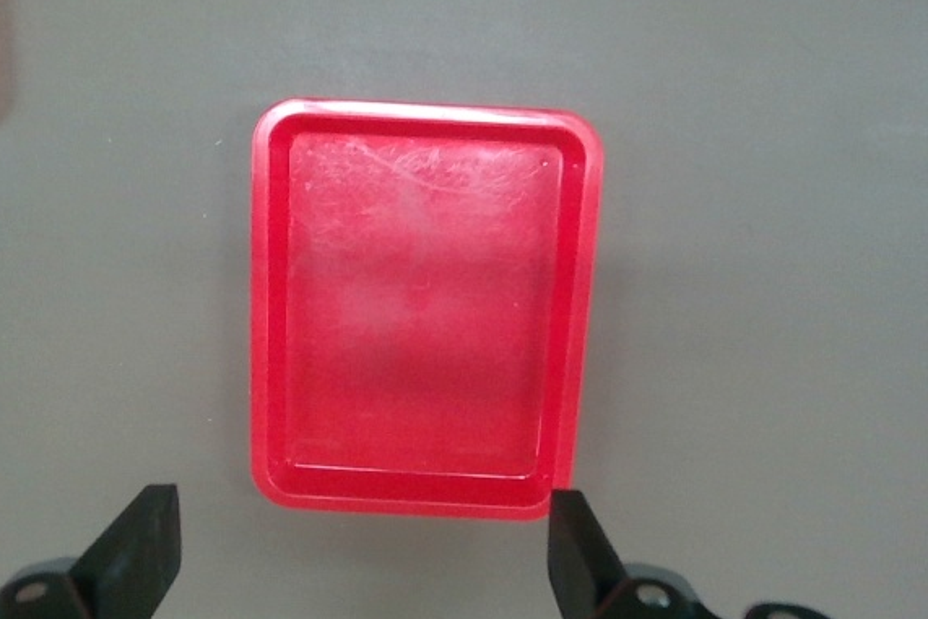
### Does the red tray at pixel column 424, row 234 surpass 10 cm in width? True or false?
True

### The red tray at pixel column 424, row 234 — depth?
51.0 cm

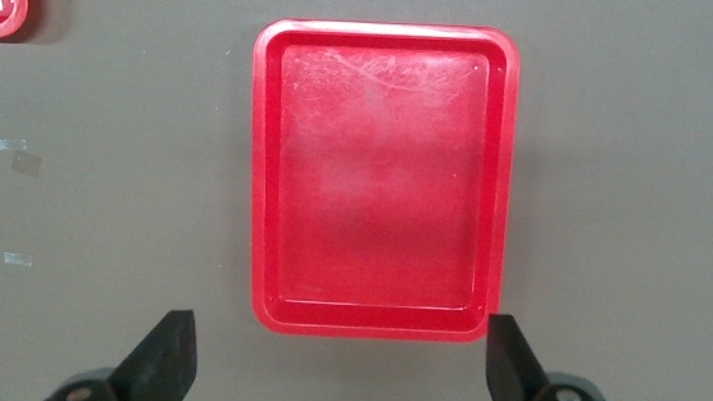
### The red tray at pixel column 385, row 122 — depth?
52.6 cm

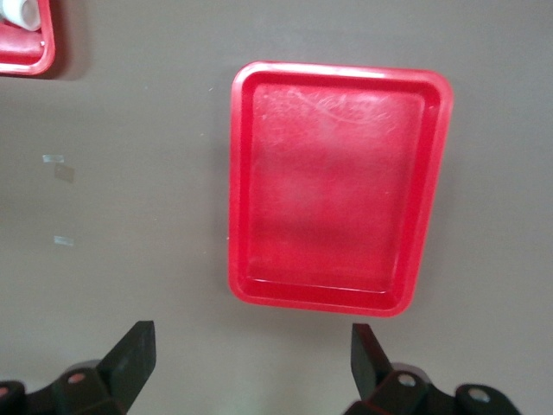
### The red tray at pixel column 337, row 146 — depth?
44.4 cm

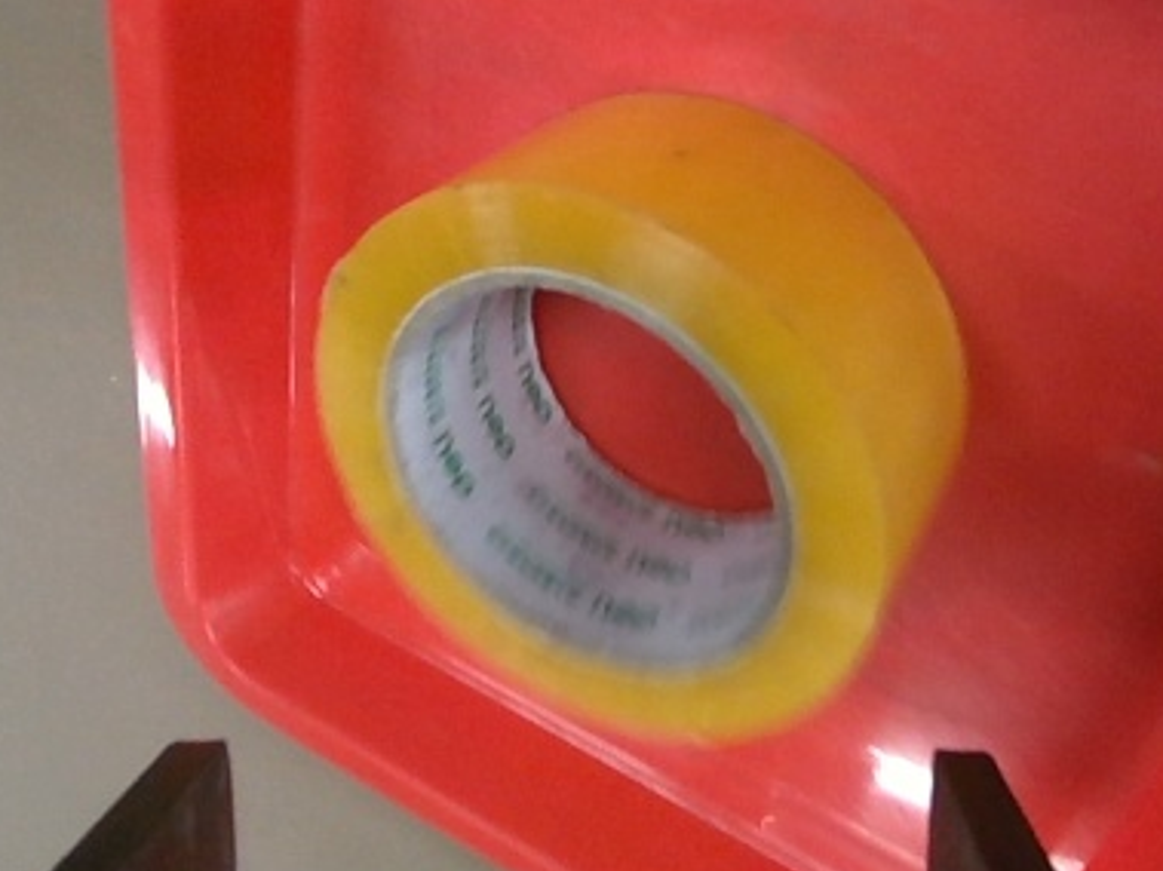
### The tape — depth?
23.4 cm

